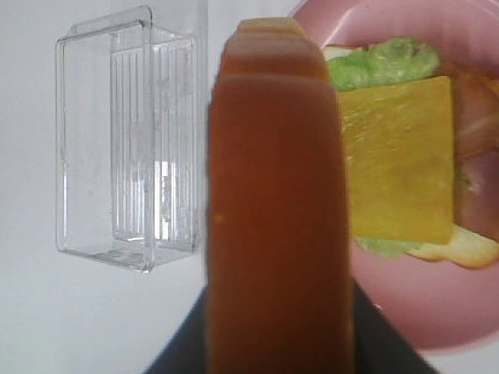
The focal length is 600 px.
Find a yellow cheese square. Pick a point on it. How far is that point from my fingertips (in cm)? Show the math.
Where the fingertips would meet: pixel (268, 325), depth ≈ 12.0 cm
Yellow cheese square: pixel (396, 126), depth ≈ 32.0 cm
Forward = object depth − fingertip depth = 32.0 − 12.0 = 20.0 cm
Right of the fingertips ≈ 6.9 cm
Down from the fingertips ≈ -5.4 cm
Distance = √(forward² + right² + down²) = √(20.0² + 6.9² + (-5.4)²) = 21.8 cm
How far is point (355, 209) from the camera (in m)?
0.336
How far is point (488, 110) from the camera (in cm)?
28.9
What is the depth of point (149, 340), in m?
0.530
